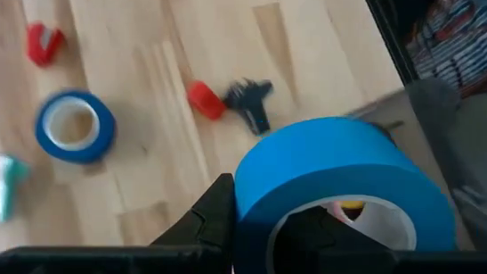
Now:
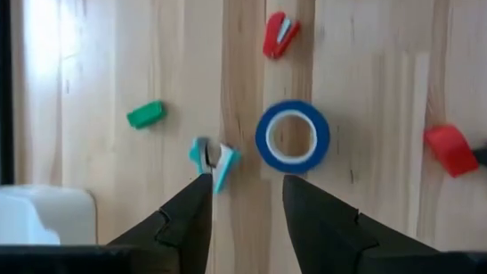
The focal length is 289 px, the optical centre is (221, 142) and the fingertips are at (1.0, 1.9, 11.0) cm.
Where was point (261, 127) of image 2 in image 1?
[38, 123]
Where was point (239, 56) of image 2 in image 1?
[5, 70]
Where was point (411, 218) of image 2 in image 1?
[202, 167]
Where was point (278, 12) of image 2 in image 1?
[37, 23]
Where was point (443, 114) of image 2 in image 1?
[193, 78]
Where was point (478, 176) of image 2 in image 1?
[231, 117]
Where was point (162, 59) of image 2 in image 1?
out of view
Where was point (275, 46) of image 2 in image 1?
[40, 51]
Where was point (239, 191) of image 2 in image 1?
[34, 211]
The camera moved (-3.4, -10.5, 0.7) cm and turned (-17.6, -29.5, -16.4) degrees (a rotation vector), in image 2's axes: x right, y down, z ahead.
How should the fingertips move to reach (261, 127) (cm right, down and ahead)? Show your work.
In image 1: (38, 123)
Lens distortion: small
Corrected for the turn = (38, 123) rotated by (17.6, 29.5, 16.4) degrees = (222, 11)
Parallax in y = 11 − 127 = -116 px
Pixels from centre = 11 − 142 = -131 px
Depth = (focal length × move down − pixels from centre × move ahead) ÷ parallax = (289 × (-10.5) − (-131) × 0.7) ÷ (-116) = (-3034.5 − (-91.7)) ÷ (-116) = -2942.8 ÷ (-116) = 25.4 cm
Right of the camera = (x − centre x) × depth ÷ focal length = (261 − 221) × 25.4 ÷ 289 = 3.5 cm
Down from the camera = (y − centre y) × depth ÷ focal length = (127 − 142) × 25.4 ÷ 289 = -1.3 cm
From the fingertips = (right, down, depth) − fingertips = (3.5, -1.3, 25.4) − (1.0, 1.9, 11.0) = (2.5, -3.2, 14.4) cm
If I closed now, would that point be between the fingertips? no
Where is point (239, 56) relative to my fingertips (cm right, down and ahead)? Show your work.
In image 1: (5, 70)
Lens distortion: small
Corrected for the turn = (5, 70) rotated by (17.6, 29.5, 16.4) degrees = (206, -48)
Parallax in y = -48 − 56 = -104 px
Pixels from centre = -48 − 142 = -190 px
Depth = (focal length × move down − pixels from centre × move ahead) ÷ parallax = (289 × (-10.5) − (-190) × 0.7) ÷ (-104) = (-3034.5 − (-133)) ÷ (-104) = -2901.5 ÷ (-104) = 27.9 cm
Right of the camera = (x − centre x) × depth ÷ focal length = (239 − 221) × 27.9 ÷ 289 = 1.7 cm
Down from the camera = (y − centre y) × depth ÷ focal length = (56 − 142) × 27.9 ÷ 289 = -8.3 cm
From the fingertips = (right, down, depth) − fingertips = (1.7, -8.3, 27.9) − (1.0, 1.9, 11.0) = (0.7, -10.2, 16.9) cm
If I closed now, would that point be between the fingertips? no
